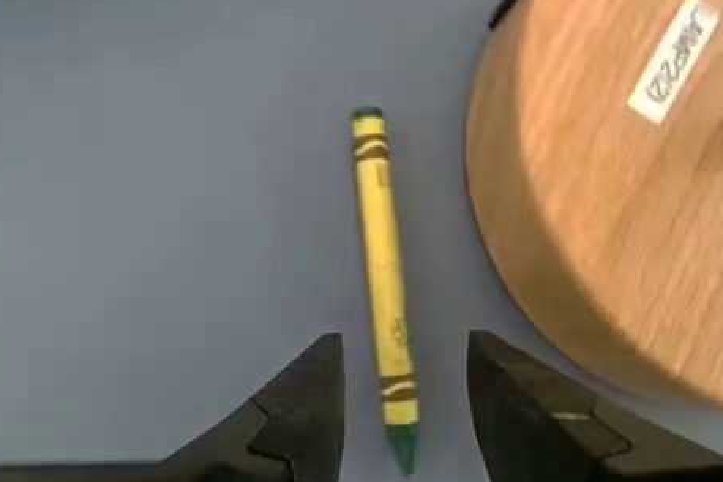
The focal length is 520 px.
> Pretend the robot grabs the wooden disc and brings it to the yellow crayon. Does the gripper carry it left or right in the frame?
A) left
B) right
A
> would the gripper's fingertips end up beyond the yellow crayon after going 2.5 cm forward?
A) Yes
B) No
A
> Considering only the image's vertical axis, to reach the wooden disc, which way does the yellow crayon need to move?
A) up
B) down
A
